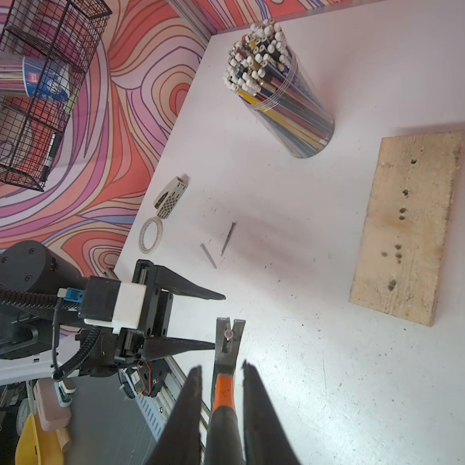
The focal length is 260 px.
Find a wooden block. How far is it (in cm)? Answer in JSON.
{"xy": [402, 249], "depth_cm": 29.5}
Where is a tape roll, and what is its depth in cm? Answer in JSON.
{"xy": [146, 250], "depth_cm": 69.7}
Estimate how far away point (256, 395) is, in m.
0.07
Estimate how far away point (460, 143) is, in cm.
28.2
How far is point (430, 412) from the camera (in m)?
0.28
